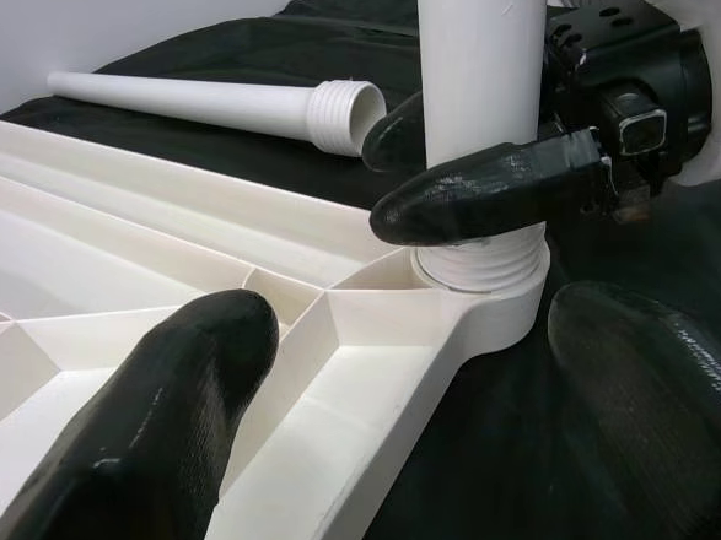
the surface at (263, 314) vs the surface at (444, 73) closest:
The surface at (263, 314)
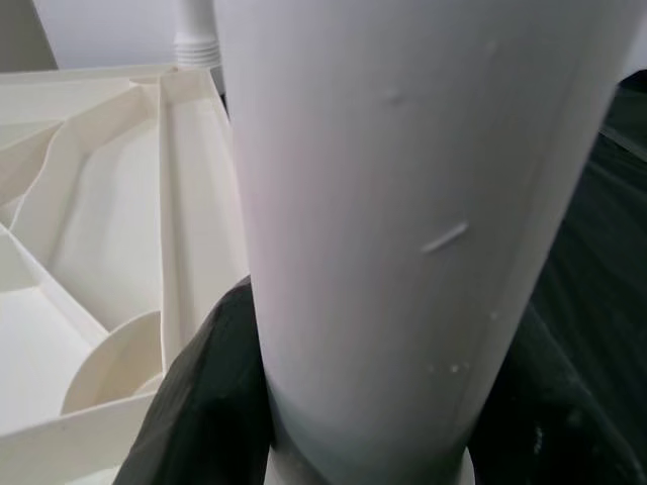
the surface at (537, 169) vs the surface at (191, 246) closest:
The surface at (537, 169)
